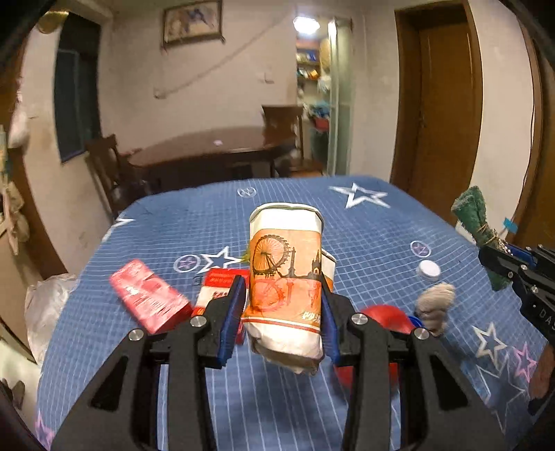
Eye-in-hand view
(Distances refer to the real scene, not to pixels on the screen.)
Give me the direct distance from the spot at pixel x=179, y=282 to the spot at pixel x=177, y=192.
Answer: ~37.0 cm.
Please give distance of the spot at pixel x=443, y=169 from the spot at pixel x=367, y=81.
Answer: ~135.4 cm.
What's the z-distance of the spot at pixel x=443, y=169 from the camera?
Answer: ~149.5 cm.
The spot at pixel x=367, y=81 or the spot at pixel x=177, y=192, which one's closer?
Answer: The spot at pixel x=177, y=192.
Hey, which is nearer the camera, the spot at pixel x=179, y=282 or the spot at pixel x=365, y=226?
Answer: The spot at pixel x=179, y=282.
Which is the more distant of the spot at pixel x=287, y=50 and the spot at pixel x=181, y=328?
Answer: The spot at pixel x=287, y=50.
